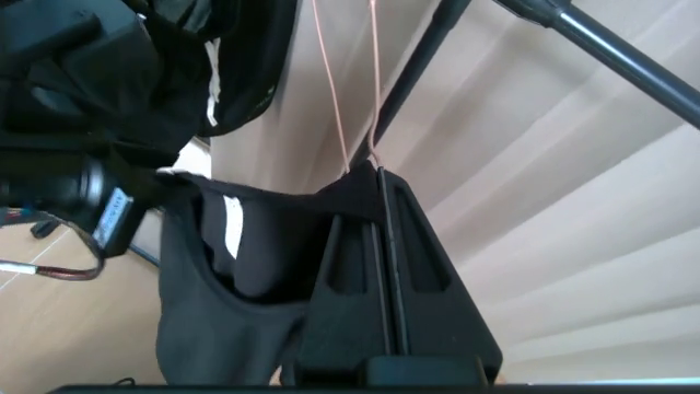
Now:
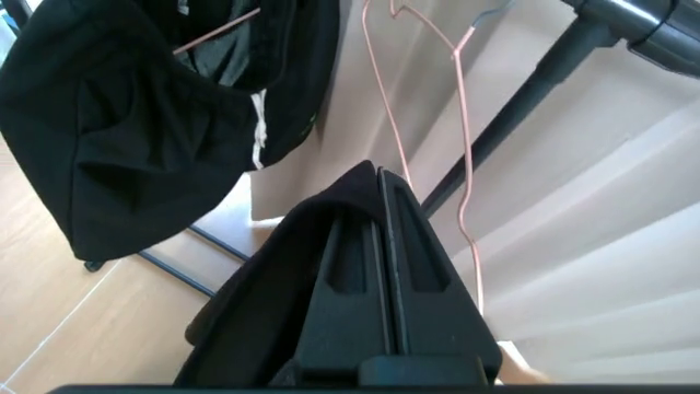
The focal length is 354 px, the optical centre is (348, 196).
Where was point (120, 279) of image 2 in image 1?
[68, 249]
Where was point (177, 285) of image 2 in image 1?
[129, 256]
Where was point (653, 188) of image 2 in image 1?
[561, 165]
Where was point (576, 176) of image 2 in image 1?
[500, 153]
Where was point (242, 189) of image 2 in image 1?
[203, 168]
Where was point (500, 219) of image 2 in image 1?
[439, 197]
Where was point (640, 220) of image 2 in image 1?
[553, 196]
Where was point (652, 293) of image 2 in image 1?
[568, 271]
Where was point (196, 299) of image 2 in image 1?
[148, 271]
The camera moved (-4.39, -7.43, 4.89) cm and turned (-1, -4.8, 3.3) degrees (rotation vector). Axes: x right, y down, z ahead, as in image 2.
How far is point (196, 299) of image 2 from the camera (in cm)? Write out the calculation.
Same point in image 1: (148, 271)
Lens distortion: small
Corrected for the turn = (148, 271) rotated by (1, 4.8, -3.3) degrees = (190, 272)
Parallax in y = 272 - 299 = -27 px
Pixels from centre = 272 - 196 = 76 px
Depth = (focal length * move down - pixels from centre * move ahead) / parallax = (354 * (-7.43) - 76 * 4.89) / (-27) = (-2630.22 - 371.64) / (-27) = -3001.86 / (-27) = 111.2 cm
